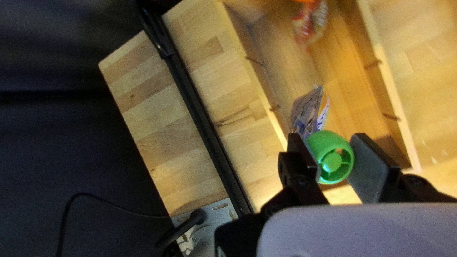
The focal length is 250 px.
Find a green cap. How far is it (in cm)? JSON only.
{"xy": [330, 149], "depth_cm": 14.2}
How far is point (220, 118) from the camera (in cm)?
39.2
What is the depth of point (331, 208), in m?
0.080
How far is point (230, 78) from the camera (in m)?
0.377
